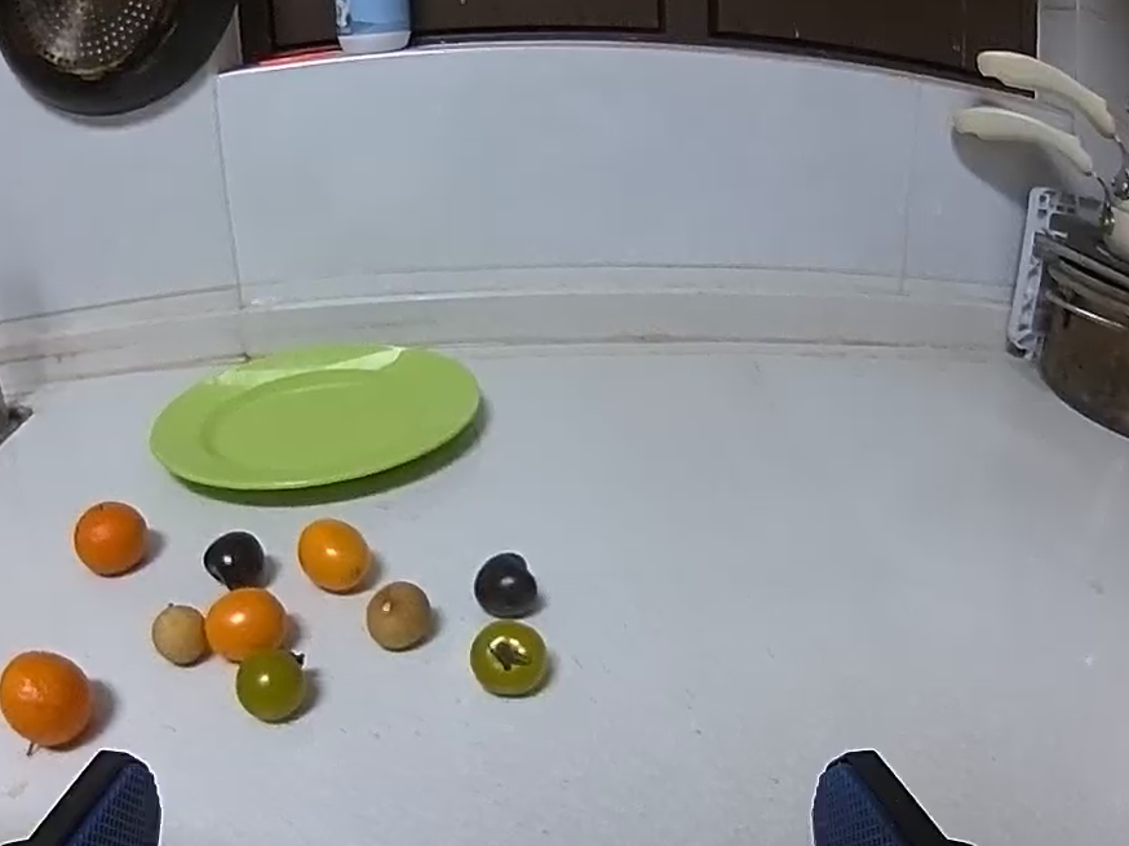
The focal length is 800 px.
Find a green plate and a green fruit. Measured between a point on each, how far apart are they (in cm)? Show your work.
Green plate: at (314, 415), depth ≈ 53.1 cm
Green fruit: at (508, 654), depth ≈ 29.8 cm
Gap in the image plane ≈ 17.4 cm
Depth gap = 53.1 − 29.8 = 23.3 cm
Straight-line distance = √(gap in the image plane² + depth gap²) = √(17.4² + 23.3²) = 29.1 cm
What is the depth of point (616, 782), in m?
0.268
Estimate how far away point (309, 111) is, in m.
0.556
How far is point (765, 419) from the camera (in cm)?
51.5
